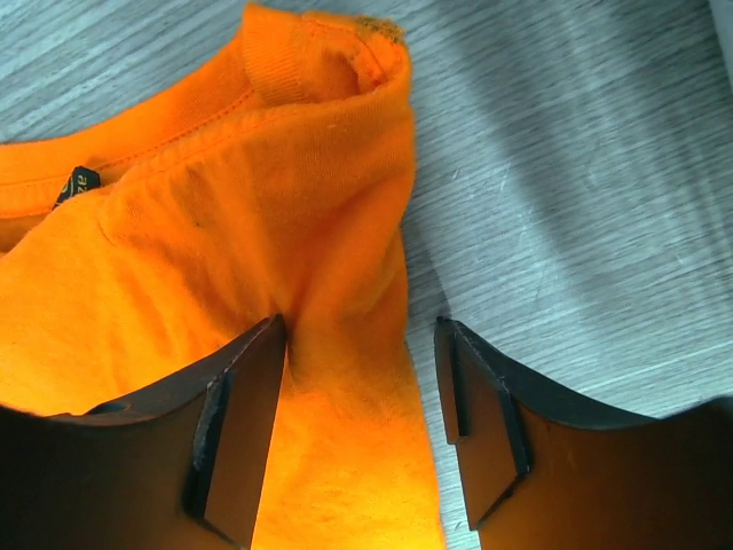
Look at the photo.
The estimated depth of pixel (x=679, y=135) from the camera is 128mm.
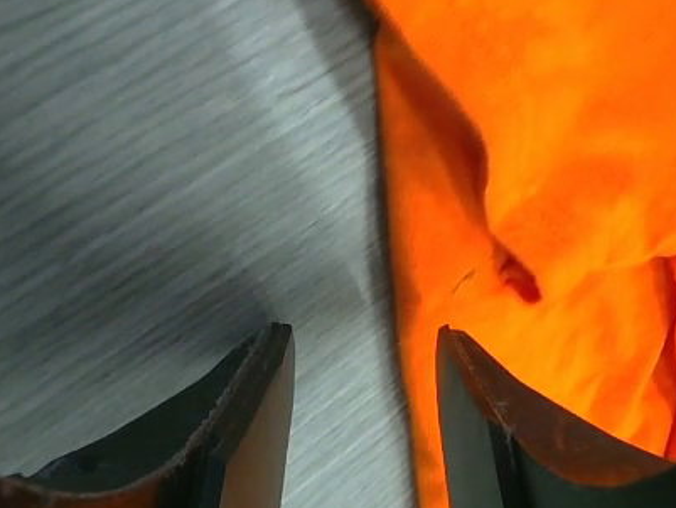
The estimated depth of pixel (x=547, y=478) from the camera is 60mm.
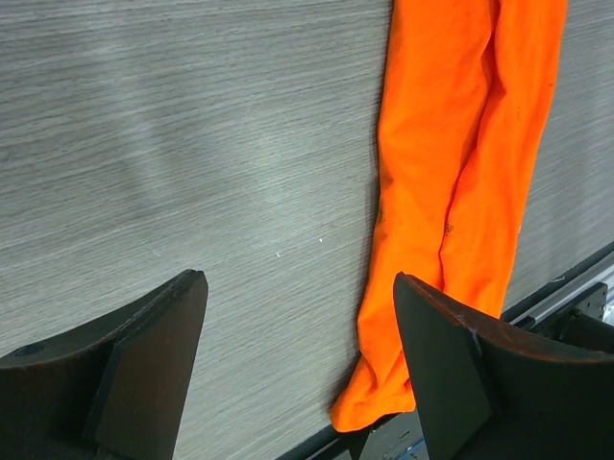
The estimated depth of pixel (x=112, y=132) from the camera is 192mm.
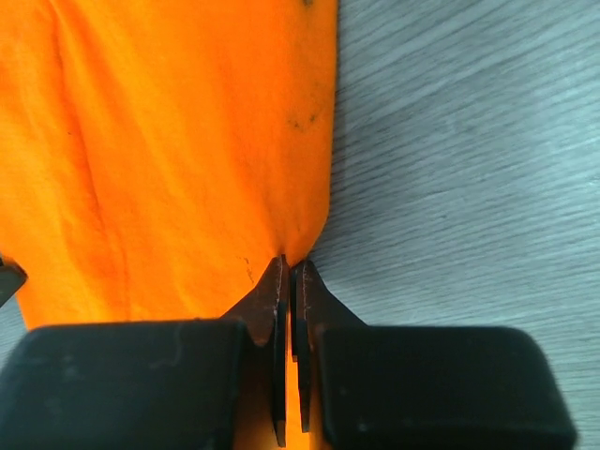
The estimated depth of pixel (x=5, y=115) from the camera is 170mm.
